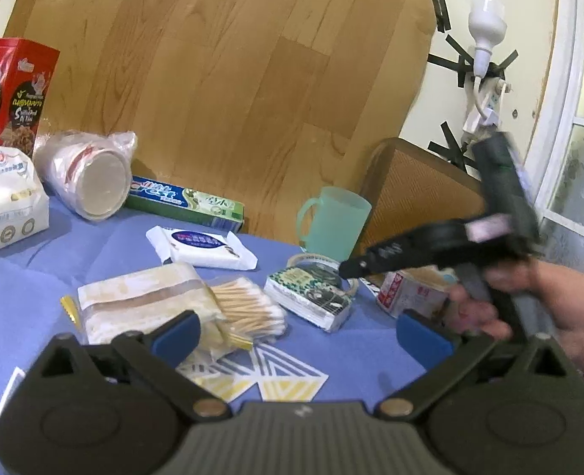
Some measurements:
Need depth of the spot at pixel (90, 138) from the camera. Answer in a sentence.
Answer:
That's 12.3 inches.
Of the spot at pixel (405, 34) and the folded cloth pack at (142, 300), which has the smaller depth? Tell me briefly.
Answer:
Should be the folded cloth pack at (142, 300).
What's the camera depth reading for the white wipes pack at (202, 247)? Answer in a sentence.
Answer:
I'd estimate 12.2 inches.
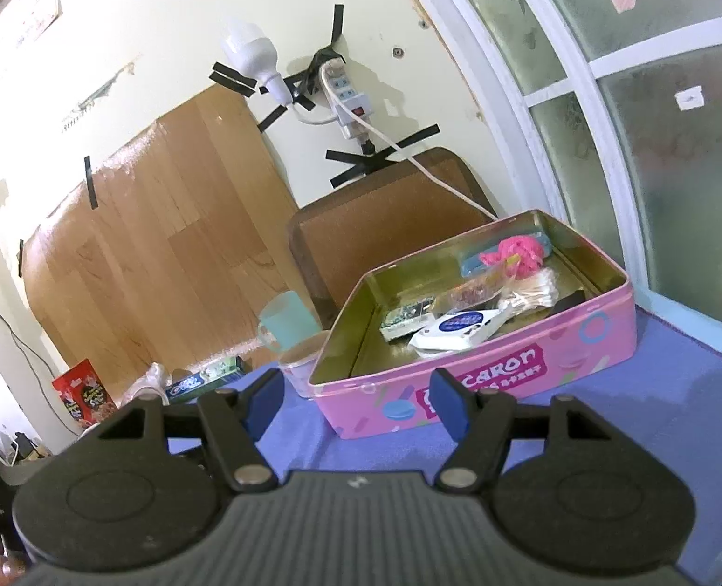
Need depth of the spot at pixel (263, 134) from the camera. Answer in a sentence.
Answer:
That's 22.6 inches.
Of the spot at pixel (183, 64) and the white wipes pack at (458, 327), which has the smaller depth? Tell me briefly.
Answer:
Should be the white wipes pack at (458, 327).
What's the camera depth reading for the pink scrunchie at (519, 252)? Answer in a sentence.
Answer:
I'd estimate 15.6 inches.
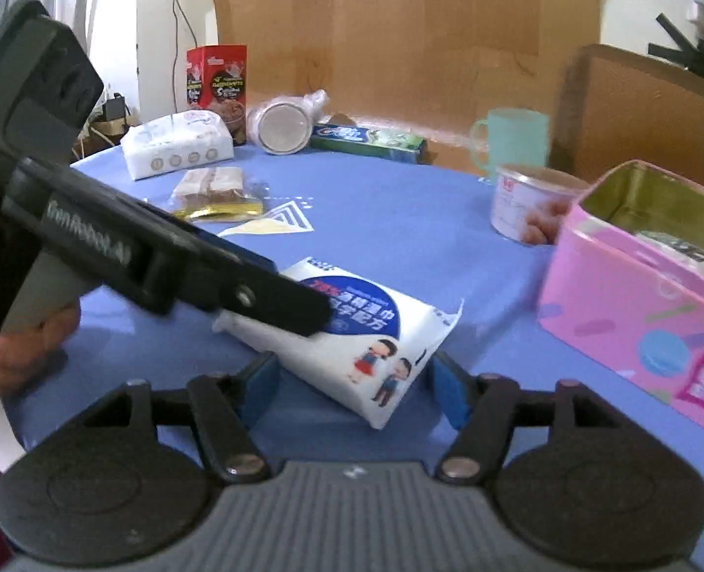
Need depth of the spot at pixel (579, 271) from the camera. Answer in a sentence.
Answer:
That's 6.1 inches.
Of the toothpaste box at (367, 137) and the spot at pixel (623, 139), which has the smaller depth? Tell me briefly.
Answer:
Should be the spot at pixel (623, 139).
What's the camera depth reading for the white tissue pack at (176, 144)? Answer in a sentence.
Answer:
I'd estimate 16.3 inches.
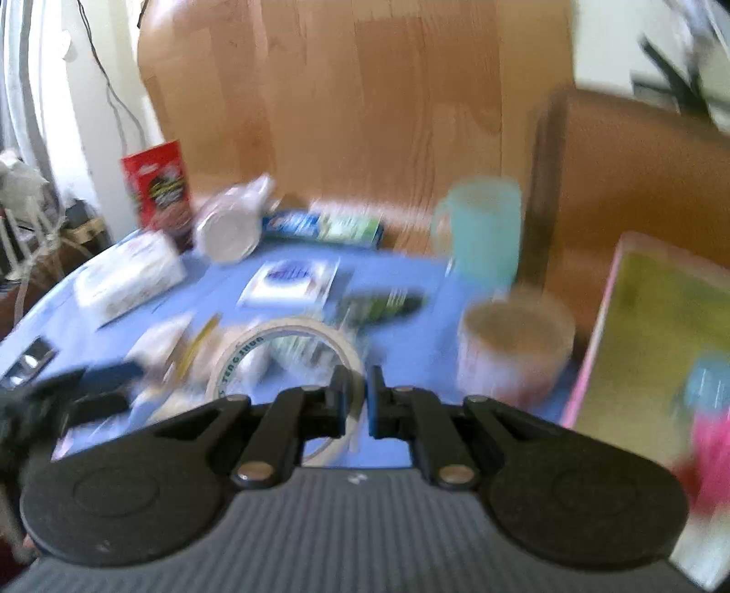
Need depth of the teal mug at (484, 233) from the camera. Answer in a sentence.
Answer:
That's 13.0 inches.
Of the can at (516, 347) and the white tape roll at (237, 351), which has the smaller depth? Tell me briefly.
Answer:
Should be the white tape roll.
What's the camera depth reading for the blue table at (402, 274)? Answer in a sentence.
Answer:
I'd estimate 15.1 inches.
